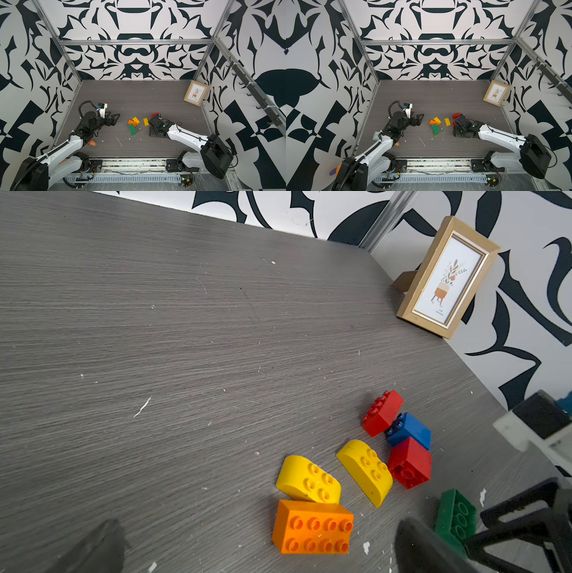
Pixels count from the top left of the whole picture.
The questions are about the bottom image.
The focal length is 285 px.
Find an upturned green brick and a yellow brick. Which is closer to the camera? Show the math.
Upturned green brick: pixel (455, 521), depth ≈ 31.1 cm
Yellow brick: pixel (308, 481), depth ≈ 25.5 cm
Comparison: 25.5 < 31.1
Closer: yellow brick
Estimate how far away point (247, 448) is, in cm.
27.4
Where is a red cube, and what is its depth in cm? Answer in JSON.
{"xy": [409, 461], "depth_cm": 31.5}
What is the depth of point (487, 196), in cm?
61.7
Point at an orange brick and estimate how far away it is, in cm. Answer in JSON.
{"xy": [313, 527], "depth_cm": 22.5}
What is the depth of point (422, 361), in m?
0.55
